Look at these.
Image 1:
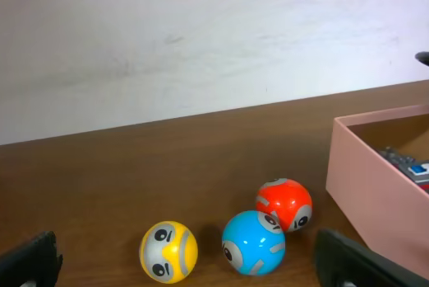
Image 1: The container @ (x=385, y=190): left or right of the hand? right
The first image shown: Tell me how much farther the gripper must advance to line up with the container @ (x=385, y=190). 12.1 centimeters
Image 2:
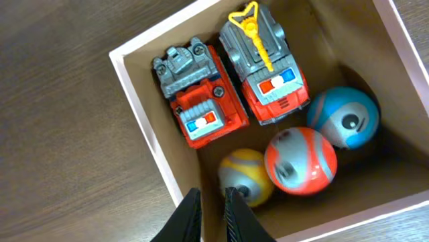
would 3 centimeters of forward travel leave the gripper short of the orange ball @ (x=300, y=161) yes
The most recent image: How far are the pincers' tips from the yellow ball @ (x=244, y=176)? 11.3 centimeters
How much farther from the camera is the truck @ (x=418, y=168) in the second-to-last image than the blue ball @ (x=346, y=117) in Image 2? 6.7 centimeters
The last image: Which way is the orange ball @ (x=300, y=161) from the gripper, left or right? right
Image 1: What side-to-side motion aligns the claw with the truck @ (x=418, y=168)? right by 22.3 centimeters
